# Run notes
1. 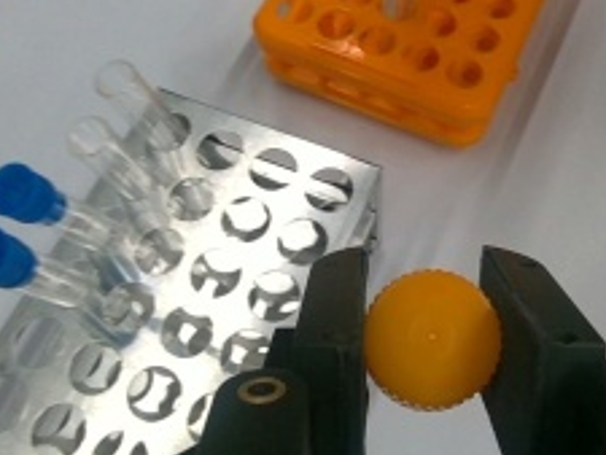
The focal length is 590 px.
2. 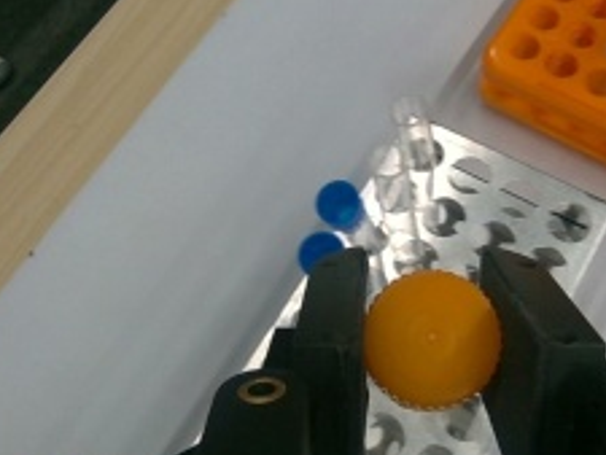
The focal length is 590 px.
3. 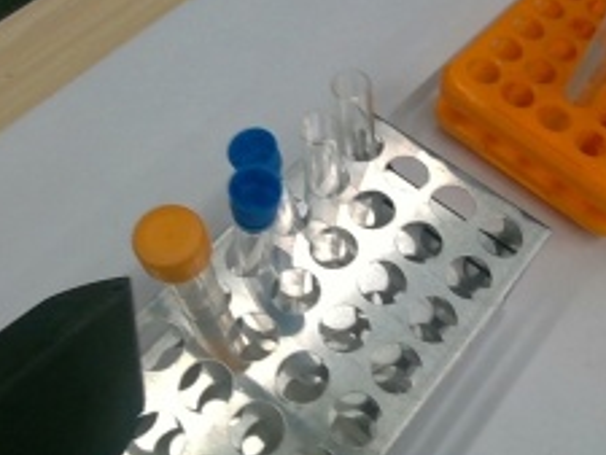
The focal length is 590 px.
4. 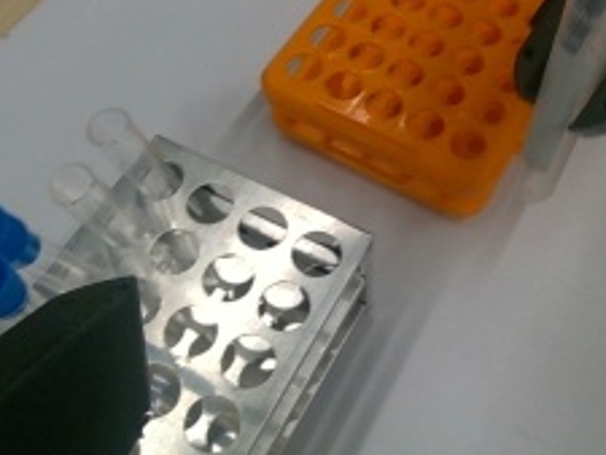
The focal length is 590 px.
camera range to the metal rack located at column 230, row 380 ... 20 cm
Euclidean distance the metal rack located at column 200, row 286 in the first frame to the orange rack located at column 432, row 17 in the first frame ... 18 cm
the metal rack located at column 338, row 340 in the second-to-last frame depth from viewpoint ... 21 cm
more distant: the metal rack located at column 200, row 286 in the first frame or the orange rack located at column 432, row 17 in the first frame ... The orange rack
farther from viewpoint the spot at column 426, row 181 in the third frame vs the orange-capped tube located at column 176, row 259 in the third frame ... The spot at column 426, row 181 in the third frame
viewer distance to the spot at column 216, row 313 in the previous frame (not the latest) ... 21 cm
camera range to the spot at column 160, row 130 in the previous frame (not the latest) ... 35 cm
